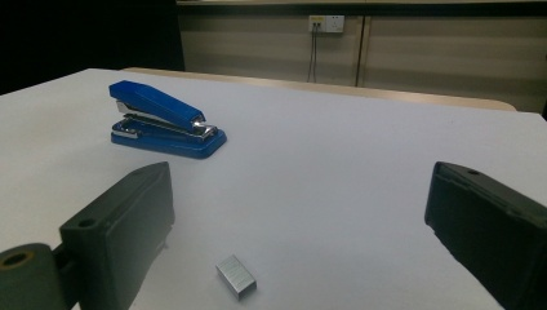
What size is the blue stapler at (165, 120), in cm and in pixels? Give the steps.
True span ~ 12.5 cm
Edges: (120, 112), (223, 132)
Apparent span = sqrt((223 - 120)**2 + (132 - 112)**2) = 105 px
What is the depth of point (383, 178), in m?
0.245
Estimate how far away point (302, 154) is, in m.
0.284
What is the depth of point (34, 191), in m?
0.248
